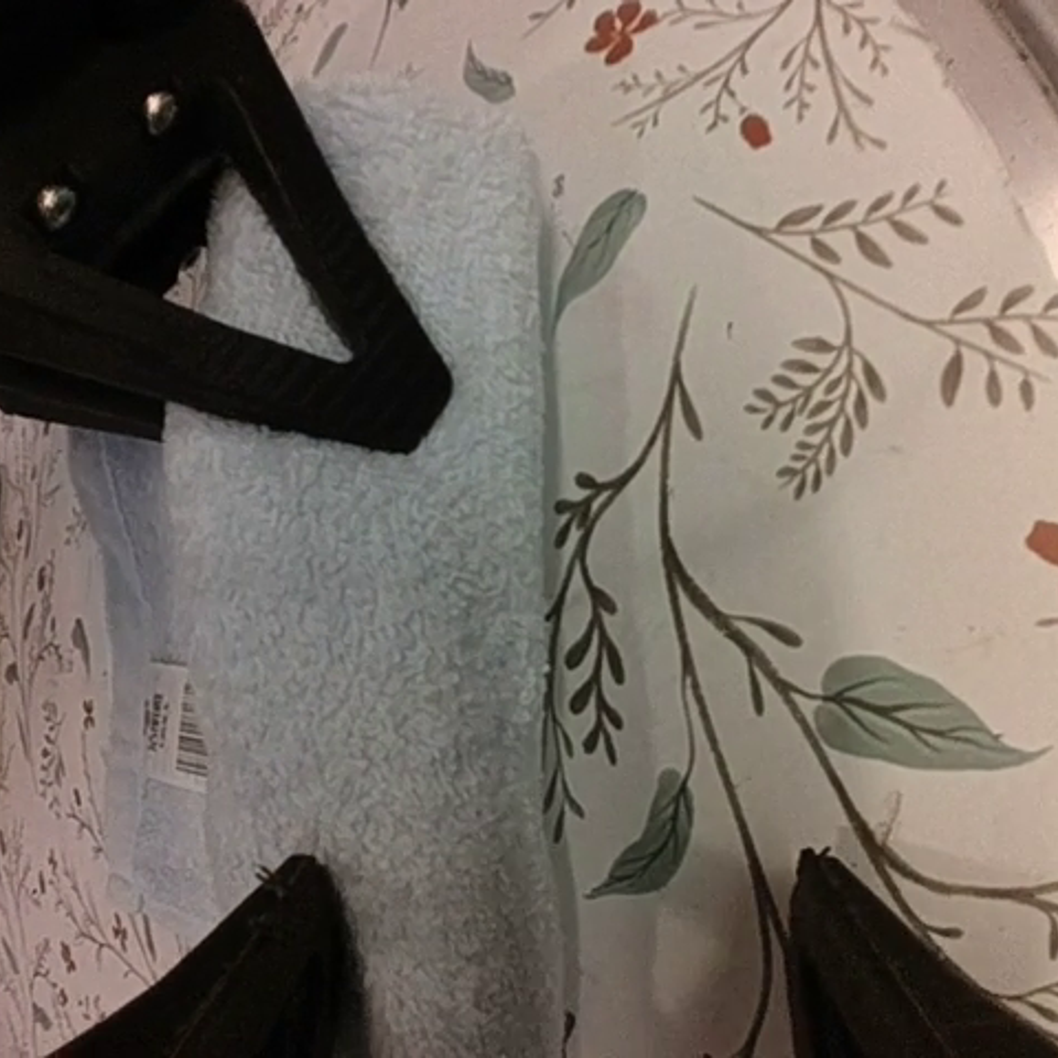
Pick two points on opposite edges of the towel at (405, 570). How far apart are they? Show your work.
Physical span ~ 5.9 cm
Edges: (173, 577), (544, 567)
Apparent span = sqrt((544 - 173)**2 + (577 - 567)**2) = 371 px
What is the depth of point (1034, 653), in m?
0.087
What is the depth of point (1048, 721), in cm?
8.4
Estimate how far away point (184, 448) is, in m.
0.102
